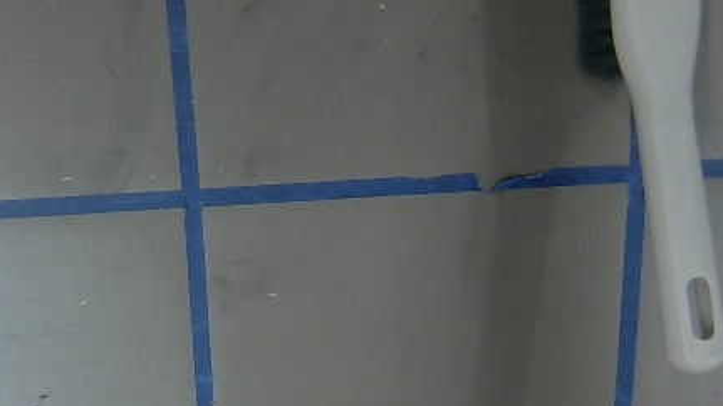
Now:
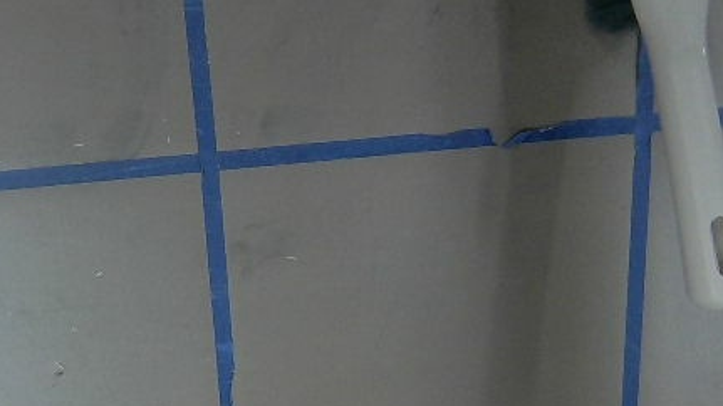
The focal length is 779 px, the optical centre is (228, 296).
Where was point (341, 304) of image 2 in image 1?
[321, 342]
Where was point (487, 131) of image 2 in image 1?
[472, 176]
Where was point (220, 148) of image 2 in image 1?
[203, 185]
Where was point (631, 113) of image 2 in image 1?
[625, 162]
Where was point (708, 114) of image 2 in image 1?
[690, 171]
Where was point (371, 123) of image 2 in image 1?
[354, 165]
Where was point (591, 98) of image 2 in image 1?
[582, 146]
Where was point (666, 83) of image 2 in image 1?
[647, 138]
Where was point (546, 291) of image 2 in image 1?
[531, 338]
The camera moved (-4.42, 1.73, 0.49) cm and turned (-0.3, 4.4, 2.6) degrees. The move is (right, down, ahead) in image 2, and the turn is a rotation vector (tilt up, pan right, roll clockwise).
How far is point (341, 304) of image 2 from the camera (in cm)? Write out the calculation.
Match in image 1: (321, 342)
Lens distortion: small
Without the rotation = (321, 342) rotated by (0.3, -4.4, -2.6) degrees = (263, 335)
Parallax in x = 263 − 341 = -78 px
Pixels from centre = 263 − 228 = 35 px
Depth = (focal length × move right − pixels from centre × move ahead) / parallax = (779 × (-4.42) − 35 × 0.49) / (-78) = (-3443.18 − 17.15) / (-78) = -3460.33 / (-78) = 44.4 cm
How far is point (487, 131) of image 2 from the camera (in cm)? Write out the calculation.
Match in image 1: (472, 176)
Lens distortion: small
Without the rotation = (472, 176) rotated by (0.3, -4.4, -2.6) degrees = (402, 165)
Parallax in x = 402 − 487 = -85 px
Pixels from centre = 402 − 228 = 174 px
Depth = (focal length × move right − pixels from centre × move ahead) / parallax = (779 × (-4.42) − 174 × 0.49) / (-85) = (-3443.18 − 85.26) / (-85) = -3528.44 / (-85) = 41.5 cm
